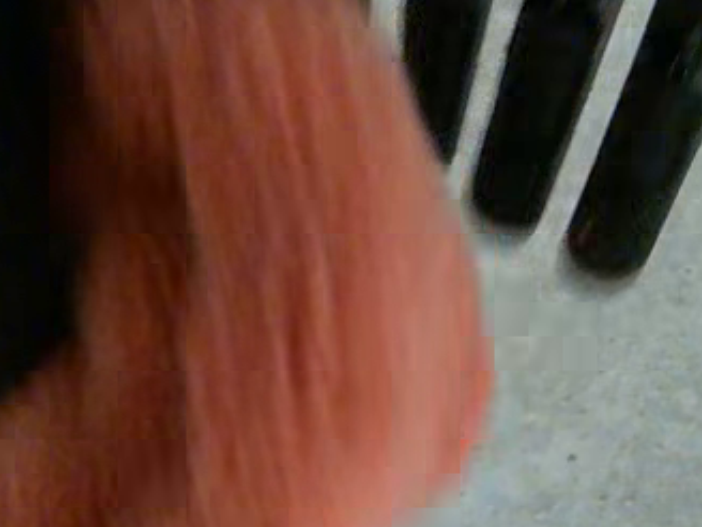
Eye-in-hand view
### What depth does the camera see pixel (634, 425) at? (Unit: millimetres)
~559mm.

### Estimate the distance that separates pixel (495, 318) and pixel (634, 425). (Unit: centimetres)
~12.8cm.

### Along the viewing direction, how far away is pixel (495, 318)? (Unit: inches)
~20.6in.

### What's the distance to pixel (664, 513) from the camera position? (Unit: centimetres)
~57.6cm.

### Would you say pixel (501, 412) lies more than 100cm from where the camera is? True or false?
False.

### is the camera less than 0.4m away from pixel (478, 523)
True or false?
False.

